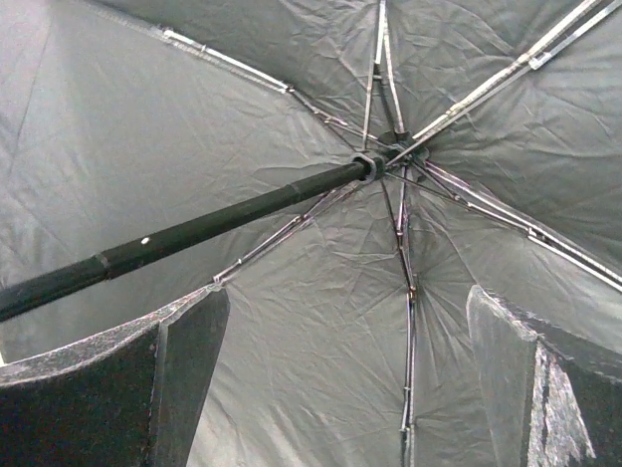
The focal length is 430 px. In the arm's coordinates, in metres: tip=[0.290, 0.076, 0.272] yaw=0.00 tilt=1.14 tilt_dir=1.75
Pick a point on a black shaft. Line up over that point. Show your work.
Black shaft: at (22, 298)
Going straight down, the gripper lands at: (451, 322)
Error right in the picture ~ -0.076 m
Error up in the picture ~ -0.004 m
Picture right, in the arm's axes = (cos(yaw), sin(yaw)) = (cos(0.00), sin(0.00)) = (1.000, 0.000)
Picture up, in the arm's axes = (-sin(yaw), cos(yaw)) = (0.000, 1.000)
Move = error right * picture right + error up * picture up = -0.076 * (1.000, 0.000) + (-0.004) * (0.000, 1.000) = (-0.076, -0.004) m
Goal = tip + move = (0.290, 0.076) + (-0.076, -0.004) = (0.214, 0.072) m
Distance to move = sqrt((-0.076)**2 + (-0.004)**2) = 0.076 m
Already lined up (within 0.02 m)? 0.076 >= 0.02, so no
